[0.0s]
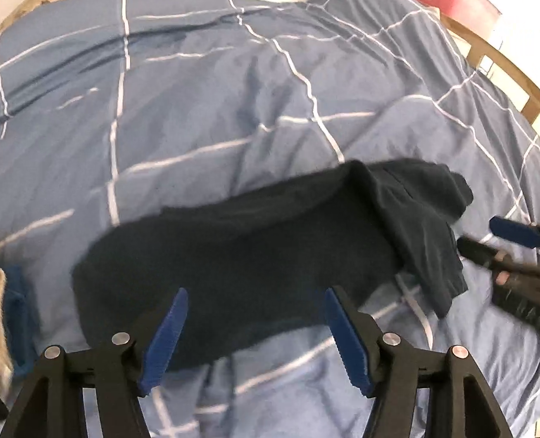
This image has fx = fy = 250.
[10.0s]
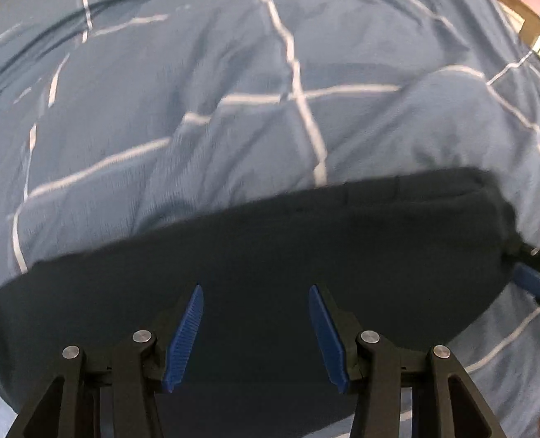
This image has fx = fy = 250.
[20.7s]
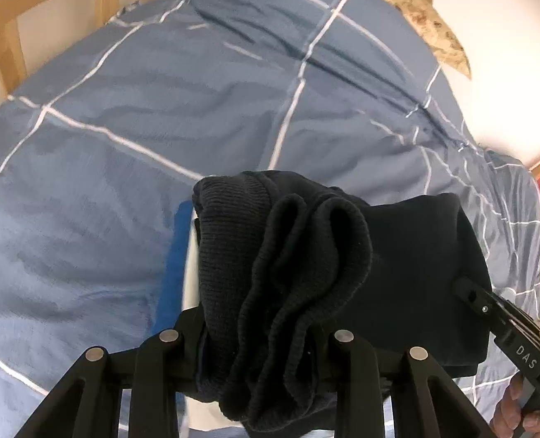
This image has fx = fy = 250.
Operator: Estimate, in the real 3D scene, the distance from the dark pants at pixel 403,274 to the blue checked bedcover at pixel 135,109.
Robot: About 34.1 centimetres.
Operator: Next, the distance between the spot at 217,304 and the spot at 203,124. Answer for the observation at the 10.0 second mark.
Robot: Approximately 13.8 centimetres.
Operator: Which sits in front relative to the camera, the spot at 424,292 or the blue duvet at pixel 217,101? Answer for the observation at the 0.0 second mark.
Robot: The spot at 424,292 is in front.
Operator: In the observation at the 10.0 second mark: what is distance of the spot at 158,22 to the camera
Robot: 25.4 centimetres or so.
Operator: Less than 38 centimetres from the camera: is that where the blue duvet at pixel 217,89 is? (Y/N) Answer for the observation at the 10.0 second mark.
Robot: Y
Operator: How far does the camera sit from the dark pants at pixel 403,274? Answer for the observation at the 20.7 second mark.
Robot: It's 14.3 centimetres away.
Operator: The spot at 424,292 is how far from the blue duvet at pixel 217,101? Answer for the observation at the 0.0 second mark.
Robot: 36.3 centimetres
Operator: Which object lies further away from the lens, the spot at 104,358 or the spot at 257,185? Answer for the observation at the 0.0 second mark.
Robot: It would be the spot at 257,185.
